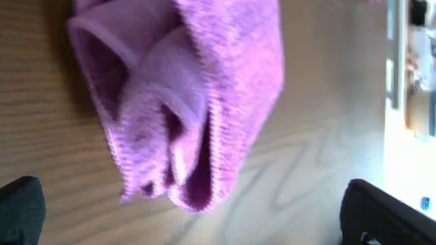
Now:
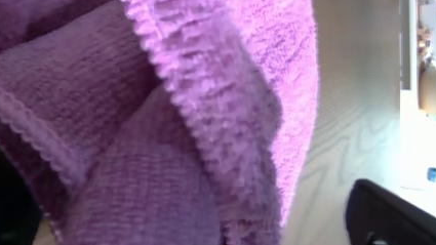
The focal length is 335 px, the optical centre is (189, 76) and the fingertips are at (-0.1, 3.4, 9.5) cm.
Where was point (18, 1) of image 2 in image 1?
out of view
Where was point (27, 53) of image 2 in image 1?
[107, 7]
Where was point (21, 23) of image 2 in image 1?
out of view
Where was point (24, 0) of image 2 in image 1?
out of view
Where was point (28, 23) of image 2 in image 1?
out of view
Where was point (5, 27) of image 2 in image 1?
out of view
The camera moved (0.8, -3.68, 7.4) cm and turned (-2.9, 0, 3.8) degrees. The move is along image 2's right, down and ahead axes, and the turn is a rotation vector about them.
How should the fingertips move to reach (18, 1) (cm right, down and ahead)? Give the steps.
Same point in image 1: out of view, so can't triangulate
Depth by eye ≈ 8.8 cm
Right of the camera = (x − centre x) × depth ÷ focal length = (18 − 189) × 8.8 ÷ 335 = -4.5 cm
Down from the camera = (y − centre y) × depth ÷ focal length = (1 − 76) × 8.8 ÷ 335 = -2.0 cm
Offset = (right, down, depth) − fingertips = (-4.5, -2.0, 8.8) − (-0.1, 3.4, 9.5) = (-4.4, -5.4, -0.7) cm
Between the fingers? no
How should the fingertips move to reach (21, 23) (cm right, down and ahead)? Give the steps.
Same point in image 1: out of view, so can't triangulate
Depth by eye ≈ 9.0 cm
Right of the camera = (x − centre x) × depth ÷ focal length = (21 − 189) × 9.0 ÷ 335 = -4.5 cm
Down from the camera = (y − centre y) × depth ÷ focal length = (23 − 76) × 9.0 ÷ 335 = -1.4 cm
Offset = (right, down, depth) − fingertips = (-4.5, -1.4, 9.0) − (-0.1, 3.4, 9.5) = (-4.4, -4.8, -0.5) cm
Between the fingers? no
